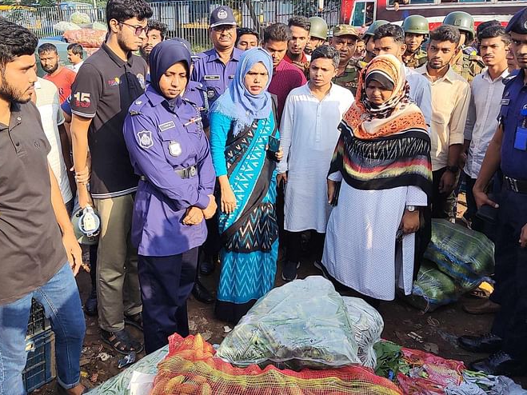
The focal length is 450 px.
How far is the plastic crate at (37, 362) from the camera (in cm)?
242.2
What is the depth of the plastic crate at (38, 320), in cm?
237.3
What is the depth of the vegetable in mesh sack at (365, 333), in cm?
194.8
